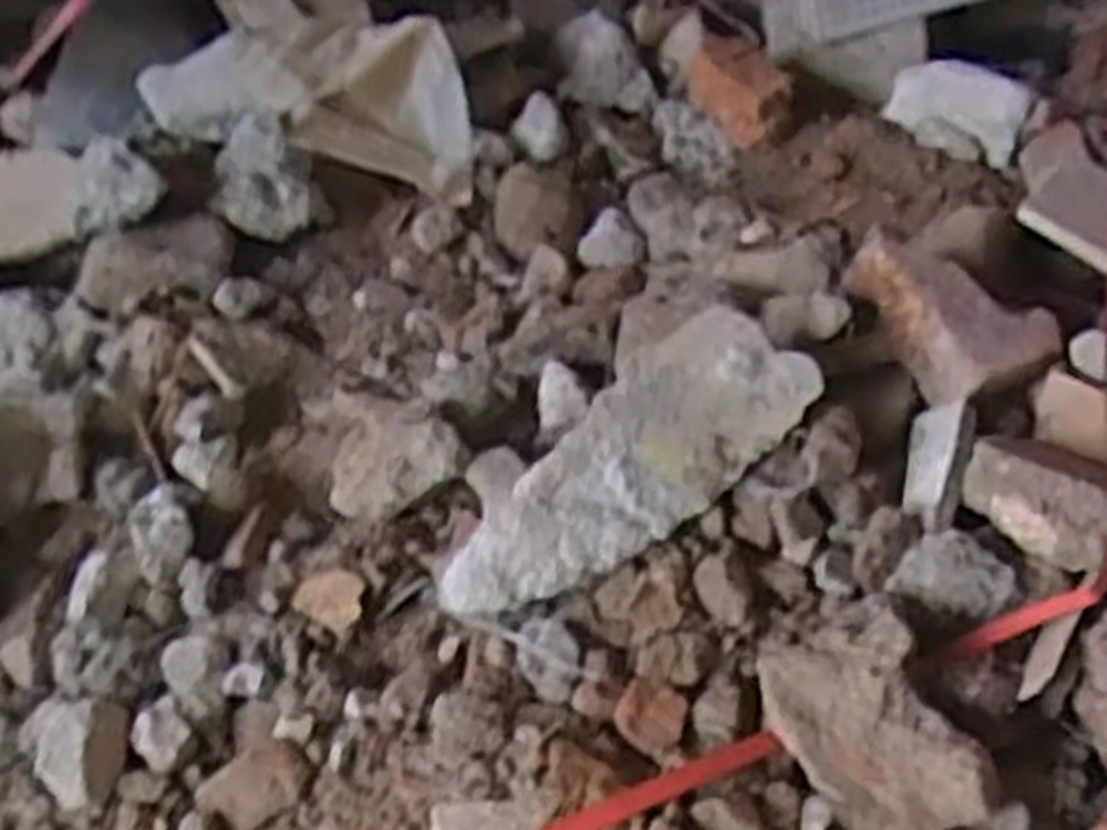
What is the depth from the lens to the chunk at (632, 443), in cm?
60.8
